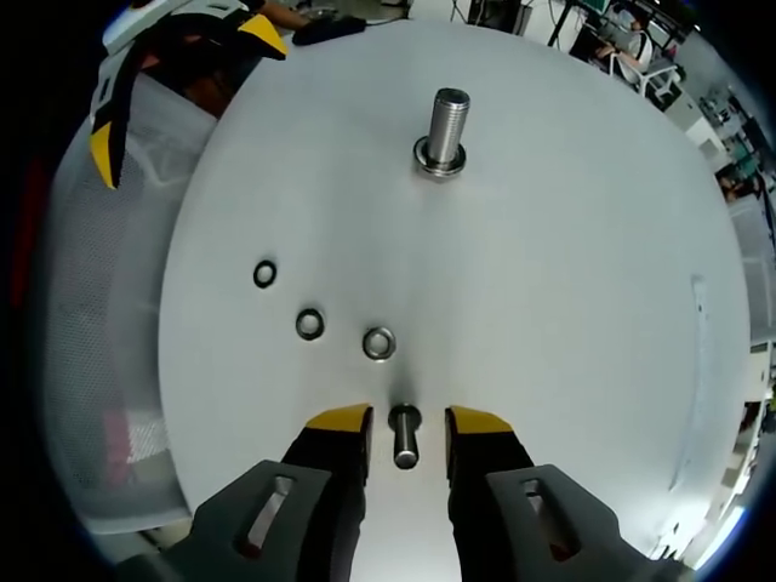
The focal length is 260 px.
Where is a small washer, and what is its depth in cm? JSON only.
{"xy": [378, 344], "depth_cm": 14.3}
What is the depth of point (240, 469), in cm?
12.6
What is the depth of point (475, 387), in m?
0.139
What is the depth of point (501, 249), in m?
0.154
